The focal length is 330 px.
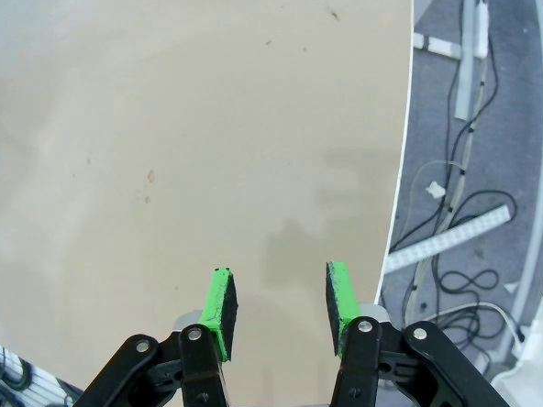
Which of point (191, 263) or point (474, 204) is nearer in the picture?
point (191, 263)

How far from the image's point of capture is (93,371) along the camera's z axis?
1.102 ft

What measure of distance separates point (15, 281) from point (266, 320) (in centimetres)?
33.6

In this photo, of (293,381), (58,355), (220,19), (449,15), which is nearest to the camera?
(220,19)

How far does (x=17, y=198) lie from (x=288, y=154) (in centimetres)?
33.1

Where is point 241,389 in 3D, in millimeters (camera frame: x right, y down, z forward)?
(-32, 195, 313)

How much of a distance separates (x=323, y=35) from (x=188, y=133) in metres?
0.152

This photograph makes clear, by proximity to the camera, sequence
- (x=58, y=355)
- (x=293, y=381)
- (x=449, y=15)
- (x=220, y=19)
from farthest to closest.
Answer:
(x=449, y=15), (x=58, y=355), (x=293, y=381), (x=220, y=19)

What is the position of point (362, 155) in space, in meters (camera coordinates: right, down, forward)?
(0.078, -0.042, 0.278)

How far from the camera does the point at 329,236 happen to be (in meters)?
0.288

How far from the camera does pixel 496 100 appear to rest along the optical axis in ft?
3.414

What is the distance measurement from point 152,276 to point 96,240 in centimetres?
7.4

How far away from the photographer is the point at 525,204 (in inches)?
41.51

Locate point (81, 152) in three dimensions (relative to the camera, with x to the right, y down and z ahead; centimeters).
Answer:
(-20.0, -5.4, 30.9)

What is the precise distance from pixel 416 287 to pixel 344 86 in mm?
1070

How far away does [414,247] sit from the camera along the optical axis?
112.7 centimetres

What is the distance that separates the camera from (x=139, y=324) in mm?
318

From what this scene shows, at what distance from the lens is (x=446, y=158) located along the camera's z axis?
1.088 meters

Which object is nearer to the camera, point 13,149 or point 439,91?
point 13,149

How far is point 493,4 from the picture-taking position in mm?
1003

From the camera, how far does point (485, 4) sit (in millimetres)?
1006

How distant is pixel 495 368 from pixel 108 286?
155.6 centimetres

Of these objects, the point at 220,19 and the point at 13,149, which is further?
the point at 13,149
